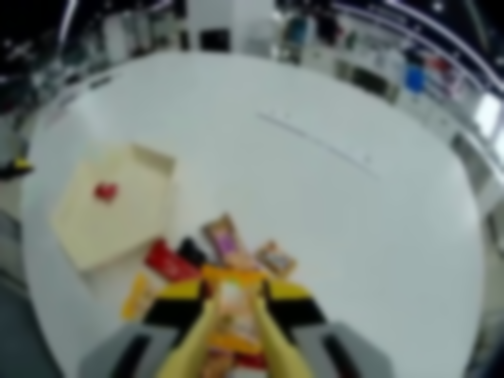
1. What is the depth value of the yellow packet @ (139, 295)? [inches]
5.8 in.
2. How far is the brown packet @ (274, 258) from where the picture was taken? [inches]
7.7 in.
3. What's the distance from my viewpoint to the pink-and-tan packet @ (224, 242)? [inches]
7.7 in.
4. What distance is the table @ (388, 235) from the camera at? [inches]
9.1 in.
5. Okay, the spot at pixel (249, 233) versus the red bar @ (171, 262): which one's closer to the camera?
The red bar @ (171, 262).
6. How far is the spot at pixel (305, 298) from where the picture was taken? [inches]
3.1 in.
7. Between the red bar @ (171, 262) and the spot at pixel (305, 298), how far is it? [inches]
5.9 in.
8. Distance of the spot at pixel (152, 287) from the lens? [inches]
6.3 in.
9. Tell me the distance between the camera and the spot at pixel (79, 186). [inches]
8.8 in.
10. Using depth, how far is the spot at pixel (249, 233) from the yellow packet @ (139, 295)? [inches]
5.6 in.
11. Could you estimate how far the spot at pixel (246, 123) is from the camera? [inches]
15.3 in.
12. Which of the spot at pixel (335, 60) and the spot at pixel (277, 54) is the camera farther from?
The spot at pixel (277, 54).
